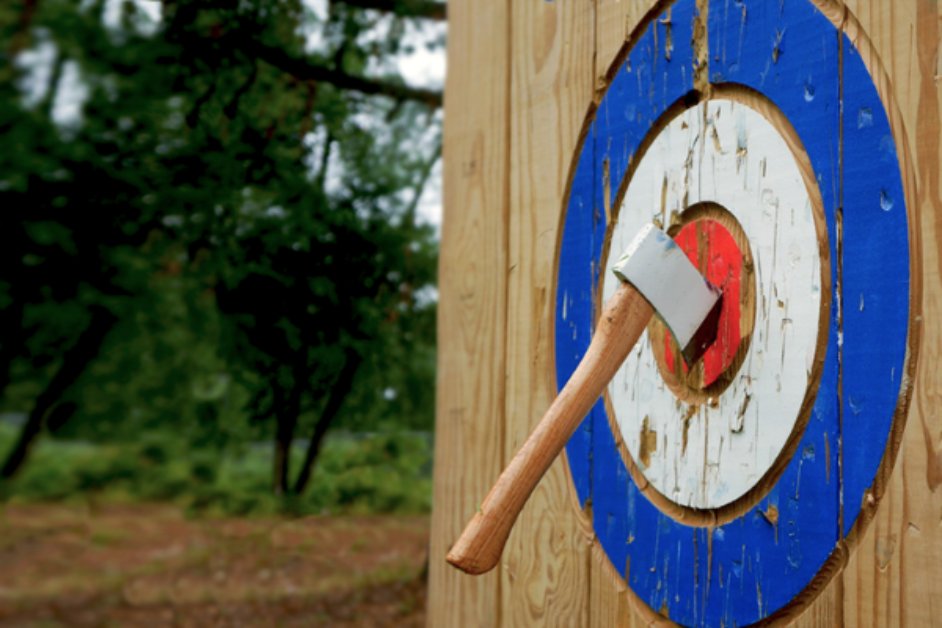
So how far away from us is the axe head in this picture?

Around 135 centimetres

So how far away from us is the white ring @ (781, 321) in this picture?

Around 133 centimetres

So how far away from us is the axe in this picture?

Around 133 centimetres

So how far away from us is the bullseye @ (735, 302) in this picture?

Around 139 centimetres

